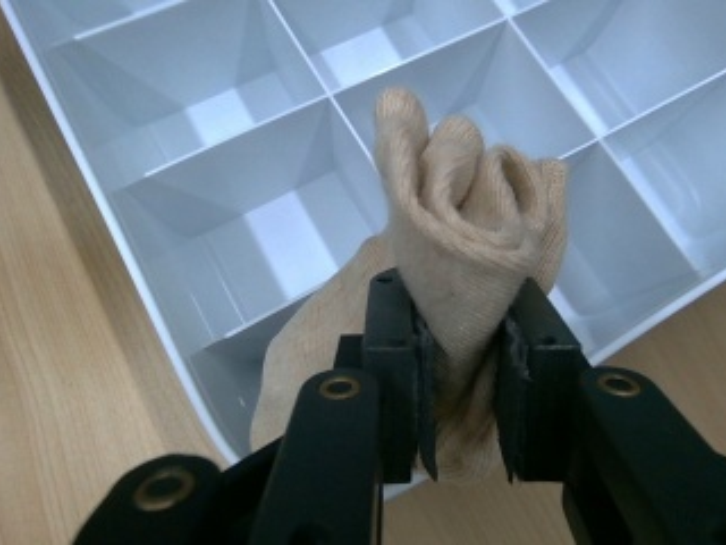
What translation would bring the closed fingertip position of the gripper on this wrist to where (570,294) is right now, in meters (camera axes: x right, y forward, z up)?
(0.074, 0.102, -0.003)

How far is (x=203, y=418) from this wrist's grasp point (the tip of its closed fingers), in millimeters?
60

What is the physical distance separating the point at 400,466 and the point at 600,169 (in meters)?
0.152

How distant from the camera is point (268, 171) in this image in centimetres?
20.2

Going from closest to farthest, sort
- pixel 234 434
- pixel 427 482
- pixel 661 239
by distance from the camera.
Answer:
pixel 234 434
pixel 661 239
pixel 427 482

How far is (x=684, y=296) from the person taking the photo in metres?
0.135

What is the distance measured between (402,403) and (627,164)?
214 millimetres

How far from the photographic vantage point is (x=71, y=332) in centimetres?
21.3

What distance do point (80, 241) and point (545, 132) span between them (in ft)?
0.670

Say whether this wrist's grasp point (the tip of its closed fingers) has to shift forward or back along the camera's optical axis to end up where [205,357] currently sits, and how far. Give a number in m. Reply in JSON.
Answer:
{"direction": "forward", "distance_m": 0.038}

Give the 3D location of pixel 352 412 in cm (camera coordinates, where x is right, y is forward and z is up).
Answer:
(-0.1, 6.2, -1.8)

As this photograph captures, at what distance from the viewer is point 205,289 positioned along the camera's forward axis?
204 mm

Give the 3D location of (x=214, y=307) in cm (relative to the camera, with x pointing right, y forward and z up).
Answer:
(-5.9, 20.2, -1.4)

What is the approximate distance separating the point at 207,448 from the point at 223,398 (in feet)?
0.233

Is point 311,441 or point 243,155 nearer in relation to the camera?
point 311,441

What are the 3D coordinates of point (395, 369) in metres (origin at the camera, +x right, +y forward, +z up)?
(0.005, 0.072, -0.014)

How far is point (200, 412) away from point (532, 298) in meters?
0.081

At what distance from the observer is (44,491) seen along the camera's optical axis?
7.72 inches

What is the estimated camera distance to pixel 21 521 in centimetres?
19.3

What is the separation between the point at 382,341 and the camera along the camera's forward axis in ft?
0.242

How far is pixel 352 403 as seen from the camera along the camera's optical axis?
0.064 metres

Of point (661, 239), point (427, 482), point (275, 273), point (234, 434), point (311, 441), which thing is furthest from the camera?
point (275, 273)

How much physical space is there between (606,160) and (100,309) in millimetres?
211

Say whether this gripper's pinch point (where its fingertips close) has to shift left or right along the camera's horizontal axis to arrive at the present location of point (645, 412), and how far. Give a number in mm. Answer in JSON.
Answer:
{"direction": "right", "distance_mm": 17}

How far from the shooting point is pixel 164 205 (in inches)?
7.35

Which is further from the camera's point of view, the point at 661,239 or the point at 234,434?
the point at 661,239

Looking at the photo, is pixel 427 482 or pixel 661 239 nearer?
pixel 661 239
